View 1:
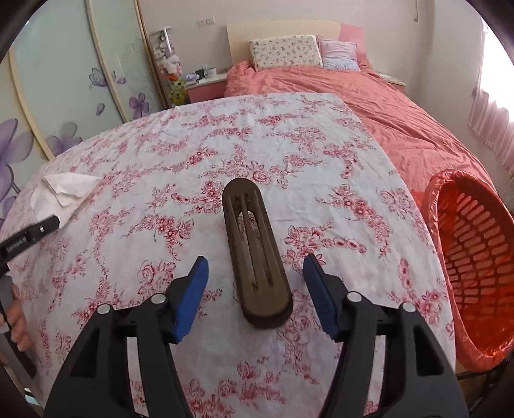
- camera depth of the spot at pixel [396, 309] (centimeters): 6
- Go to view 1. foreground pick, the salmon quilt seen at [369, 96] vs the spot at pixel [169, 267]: spot at pixel [169, 267]
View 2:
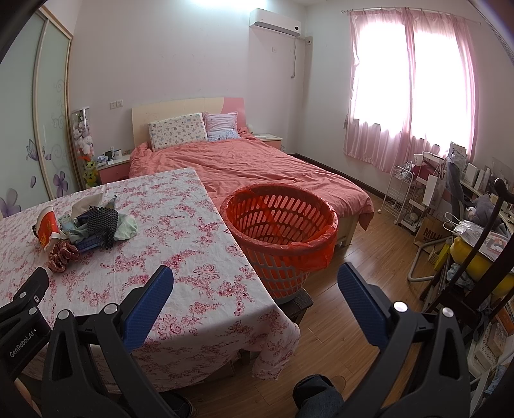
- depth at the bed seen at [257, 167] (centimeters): 150
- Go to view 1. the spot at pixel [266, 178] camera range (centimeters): 18
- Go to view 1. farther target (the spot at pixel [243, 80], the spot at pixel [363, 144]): spot at pixel [243, 80]
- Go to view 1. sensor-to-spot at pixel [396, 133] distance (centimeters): 70
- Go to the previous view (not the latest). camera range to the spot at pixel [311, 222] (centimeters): 15
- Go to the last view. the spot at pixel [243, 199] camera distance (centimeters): 55
